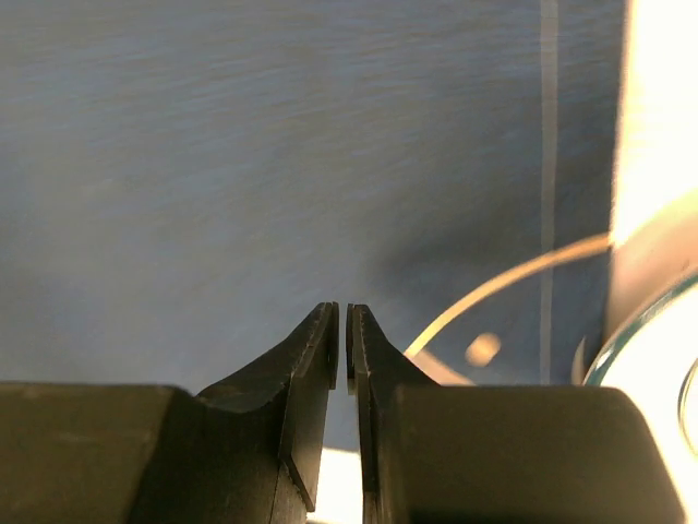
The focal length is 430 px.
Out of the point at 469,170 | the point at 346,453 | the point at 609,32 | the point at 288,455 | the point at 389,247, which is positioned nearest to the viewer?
the point at 288,455

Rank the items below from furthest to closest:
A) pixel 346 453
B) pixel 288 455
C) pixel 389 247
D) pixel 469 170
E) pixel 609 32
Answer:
1. pixel 346 453
2. pixel 389 247
3. pixel 469 170
4. pixel 609 32
5. pixel 288 455

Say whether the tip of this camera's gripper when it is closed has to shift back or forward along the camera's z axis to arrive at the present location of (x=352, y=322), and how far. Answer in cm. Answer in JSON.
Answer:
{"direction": "back", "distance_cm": 2.5}

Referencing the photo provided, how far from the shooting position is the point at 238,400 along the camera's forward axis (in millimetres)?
68

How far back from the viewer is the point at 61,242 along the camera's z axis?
222 millimetres

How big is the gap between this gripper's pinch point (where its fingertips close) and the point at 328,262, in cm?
3.4

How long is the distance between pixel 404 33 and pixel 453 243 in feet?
0.236

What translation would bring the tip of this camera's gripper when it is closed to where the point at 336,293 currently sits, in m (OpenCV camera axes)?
(-0.004, -0.004, 0.034)

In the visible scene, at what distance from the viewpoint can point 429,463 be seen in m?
0.030

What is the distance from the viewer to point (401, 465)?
3.2cm

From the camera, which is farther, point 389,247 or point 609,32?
point 389,247

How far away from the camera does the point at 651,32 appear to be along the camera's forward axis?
112 millimetres

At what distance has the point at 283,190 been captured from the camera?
6.59 inches

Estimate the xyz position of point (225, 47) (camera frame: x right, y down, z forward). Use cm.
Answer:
(-4.7, -7.4, 14.9)

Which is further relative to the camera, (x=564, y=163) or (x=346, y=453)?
(x=346, y=453)

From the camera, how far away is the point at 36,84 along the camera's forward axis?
0.591 ft

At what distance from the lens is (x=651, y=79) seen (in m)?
0.116

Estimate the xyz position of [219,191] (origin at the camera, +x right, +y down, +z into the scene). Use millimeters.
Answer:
(-57, -28, 176)

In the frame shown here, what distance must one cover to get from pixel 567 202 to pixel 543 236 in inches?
0.54

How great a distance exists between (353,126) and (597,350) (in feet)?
0.400

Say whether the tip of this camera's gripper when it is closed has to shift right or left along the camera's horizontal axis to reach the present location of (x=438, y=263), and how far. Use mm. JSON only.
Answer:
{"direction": "right", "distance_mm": 36}

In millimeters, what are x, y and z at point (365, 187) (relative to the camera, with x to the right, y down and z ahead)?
(3, -26, 156)

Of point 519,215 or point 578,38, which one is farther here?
point 519,215

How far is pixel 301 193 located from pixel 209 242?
0.175ft

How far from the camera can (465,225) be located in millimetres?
152

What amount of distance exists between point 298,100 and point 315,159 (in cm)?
2.1

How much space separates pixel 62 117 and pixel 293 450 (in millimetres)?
184
